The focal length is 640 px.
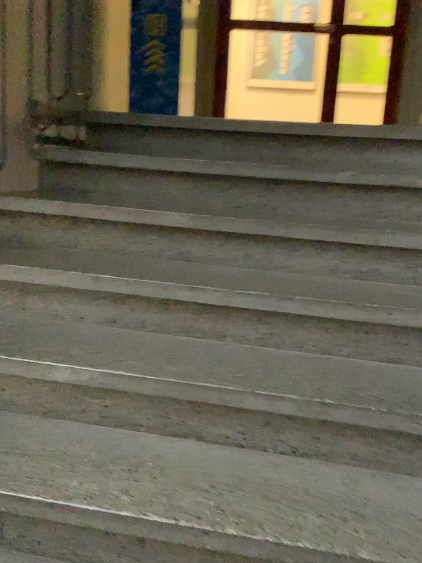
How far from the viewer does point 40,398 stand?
1607 mm

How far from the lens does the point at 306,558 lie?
3.73ft

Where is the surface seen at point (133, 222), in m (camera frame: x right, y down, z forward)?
(-0.26, -0.20, 2.16)

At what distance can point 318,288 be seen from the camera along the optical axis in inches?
69.8

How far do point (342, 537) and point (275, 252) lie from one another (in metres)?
0.98

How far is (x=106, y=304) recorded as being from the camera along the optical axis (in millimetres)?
1871

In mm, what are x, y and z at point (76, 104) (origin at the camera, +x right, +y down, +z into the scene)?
(-787, -1035, 3846)

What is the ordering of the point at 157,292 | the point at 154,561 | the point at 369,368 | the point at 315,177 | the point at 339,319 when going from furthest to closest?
the point at 315,177 → the point at 157,292 → the point at 339,319 → the point at 369,368 → the point at 154,561

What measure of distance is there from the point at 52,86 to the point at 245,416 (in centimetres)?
255

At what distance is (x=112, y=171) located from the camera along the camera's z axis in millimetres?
2452

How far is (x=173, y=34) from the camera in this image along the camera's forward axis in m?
4.32

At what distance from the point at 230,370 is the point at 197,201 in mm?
859

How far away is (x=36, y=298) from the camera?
6.35 ft

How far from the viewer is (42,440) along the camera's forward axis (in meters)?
1.48

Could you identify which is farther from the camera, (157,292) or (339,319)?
(157,292)

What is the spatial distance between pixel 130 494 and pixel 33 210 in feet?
4.17

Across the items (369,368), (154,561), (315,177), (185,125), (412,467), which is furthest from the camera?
(185,125)

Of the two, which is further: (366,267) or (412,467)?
(366,267)

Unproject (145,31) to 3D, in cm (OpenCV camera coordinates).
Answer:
(-43, -166, 437)

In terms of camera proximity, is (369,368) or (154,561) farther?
(369,368)

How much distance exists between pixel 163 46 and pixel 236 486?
3.62 metres

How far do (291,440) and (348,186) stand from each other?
1.04 metres

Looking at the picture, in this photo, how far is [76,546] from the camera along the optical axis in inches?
50.7
